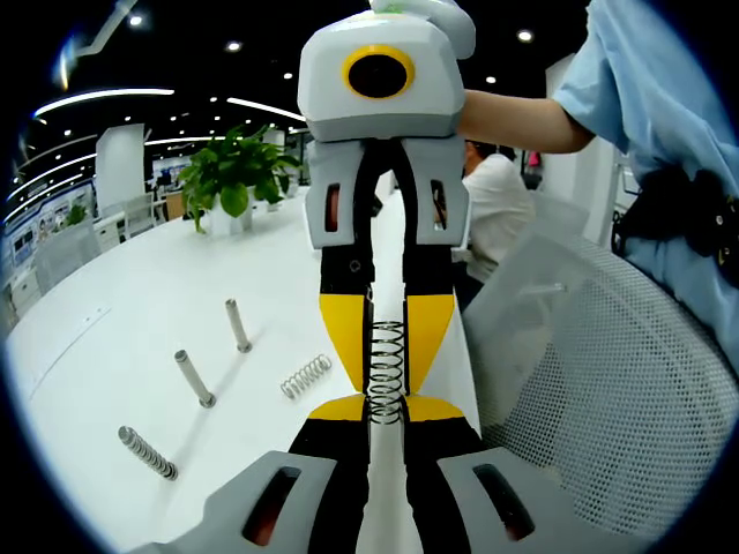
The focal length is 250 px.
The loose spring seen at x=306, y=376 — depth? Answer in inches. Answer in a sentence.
The distance between the lens and the loose spring seen at x=306, y=376 is 8.0 inches.
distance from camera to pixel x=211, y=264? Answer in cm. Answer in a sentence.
The range from the camera to pixel x=211, y=264 is 41.5 centimeters.
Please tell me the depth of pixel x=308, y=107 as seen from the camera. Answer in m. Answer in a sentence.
Along the camera's viewing axis, pixel x=308, y=107 is 0.088 meters out.
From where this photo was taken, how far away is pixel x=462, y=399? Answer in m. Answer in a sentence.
From the viewpoint of this photo, pixel x=462, y=399 is 0.192 meters away.
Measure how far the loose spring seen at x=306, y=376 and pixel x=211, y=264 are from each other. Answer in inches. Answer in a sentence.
Taking depth into account, the loose spring seen at x=306, y=376 and pixel x=211, y=264 are 14.4 inches apart.
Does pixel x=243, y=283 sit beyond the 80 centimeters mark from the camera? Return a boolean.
false
